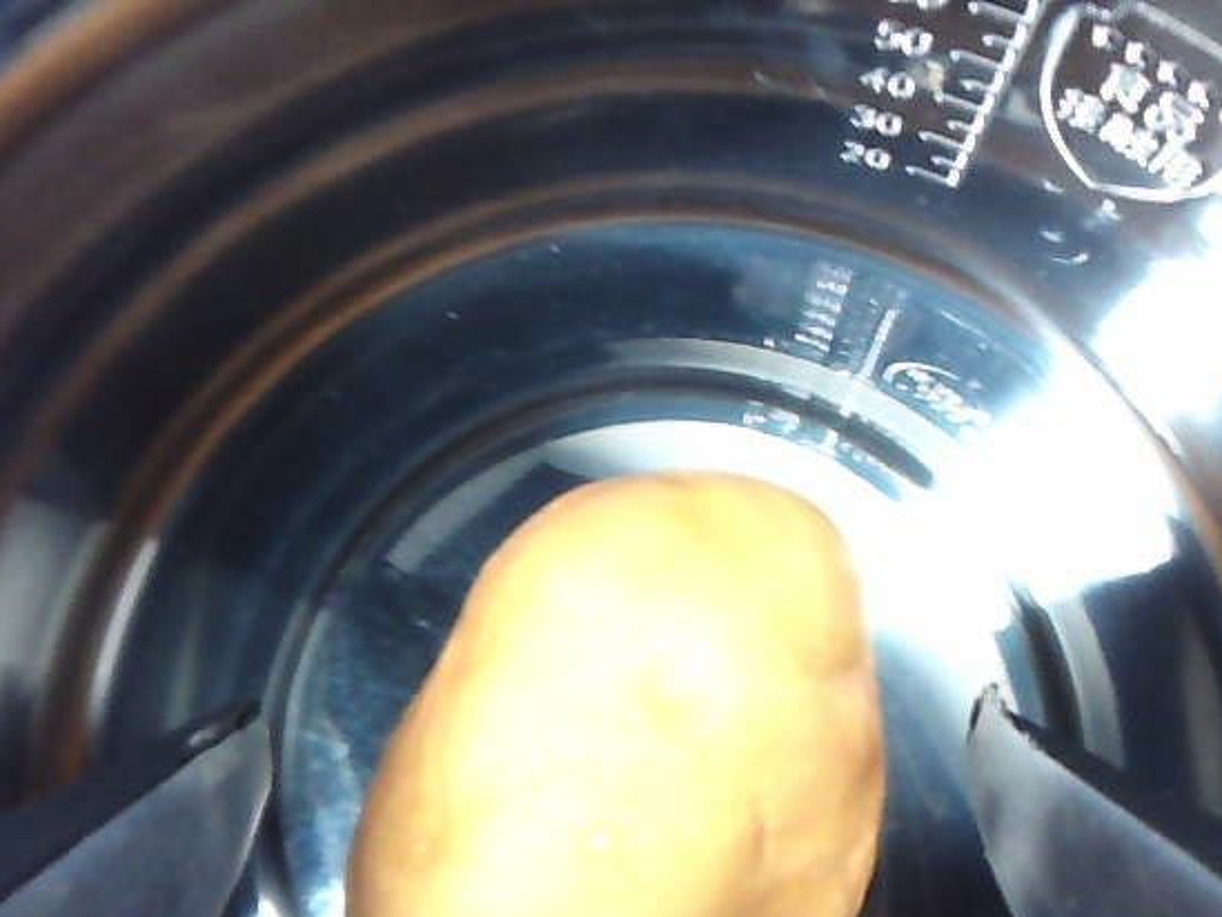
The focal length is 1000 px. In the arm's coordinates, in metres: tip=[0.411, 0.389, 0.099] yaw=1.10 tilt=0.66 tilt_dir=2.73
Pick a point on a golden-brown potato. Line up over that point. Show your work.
Golden-brown potato: pixel (626, 755)
Going straight down, the gripper lands at: (620, 724)
Error right in the picture ≈ 0.002 m
Error up in the picture ≈ -0.007 m
Picture right, in the arm's axes = (cos(yaw), sin(yaw)) = (cos(1.10), sin(1.10)) = (0.454, 0.891)
Picture up, in the arm's axes = (-sin(yaw), cos(yaw)) = (-0.891, 0.454)
Move = error right × picture right + error up × picture up = 0.002 × (0.454, 0.891) + (-0.007) × (-0.891, 0.454) = (0.007, -0.001) m
New position = tip + move = (0.411, 0.389) + (0.007, -0.001) = (0.418, 0.388) m
Length of the move = √(0.007² + (-0.001)²) = 0.007 m
Lined up already (within 0.02 m)? 0.007 < 0.02, so yes
